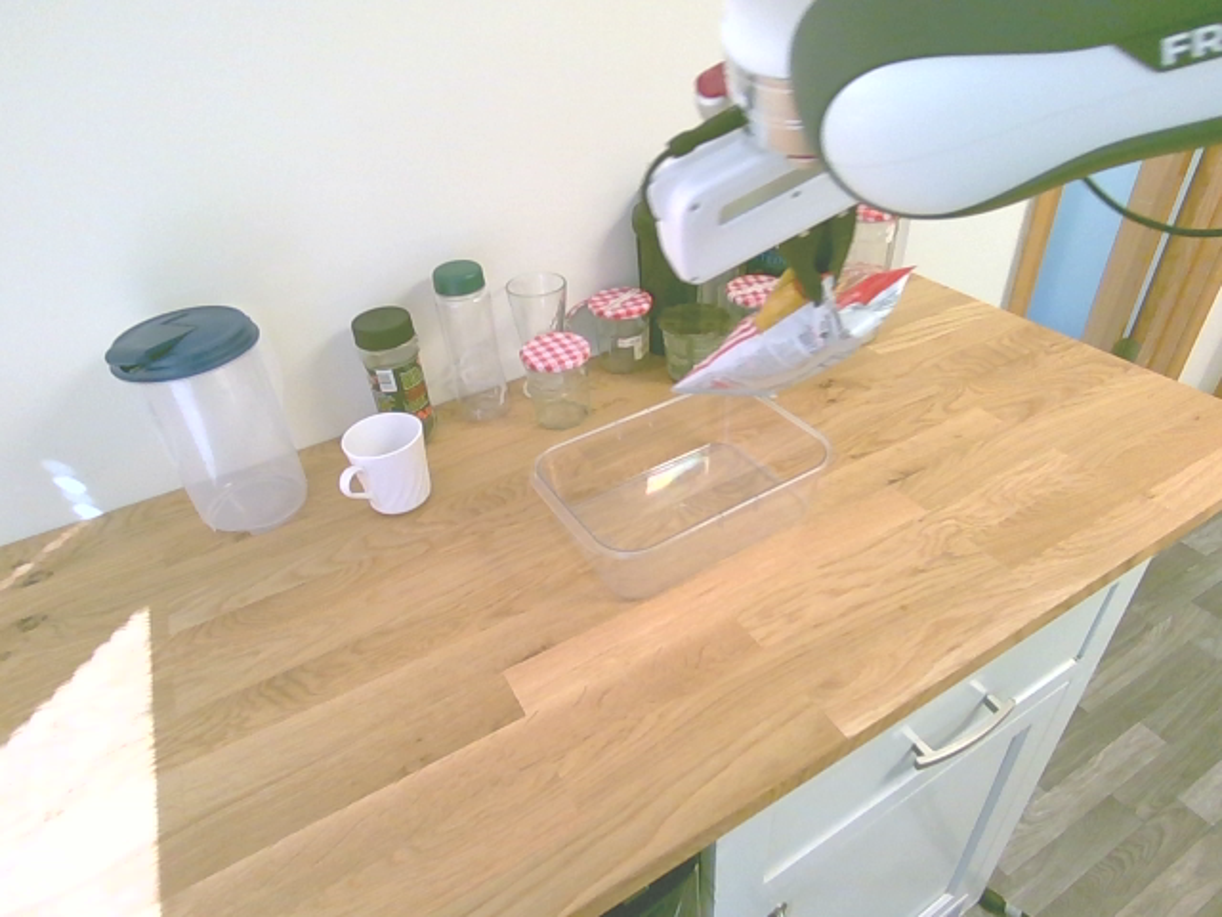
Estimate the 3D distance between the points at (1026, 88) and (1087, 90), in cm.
1.6
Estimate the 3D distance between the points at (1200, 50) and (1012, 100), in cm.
4.5
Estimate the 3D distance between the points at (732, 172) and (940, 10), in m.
0.192
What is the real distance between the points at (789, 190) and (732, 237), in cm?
4.2
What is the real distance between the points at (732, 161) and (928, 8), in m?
0.191
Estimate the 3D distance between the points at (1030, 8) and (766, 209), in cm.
23.3
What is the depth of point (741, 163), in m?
0.412
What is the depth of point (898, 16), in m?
0.231
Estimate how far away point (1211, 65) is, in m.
0.206
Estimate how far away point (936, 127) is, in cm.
24.3
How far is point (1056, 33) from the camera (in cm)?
21.4
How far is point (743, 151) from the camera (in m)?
0.414
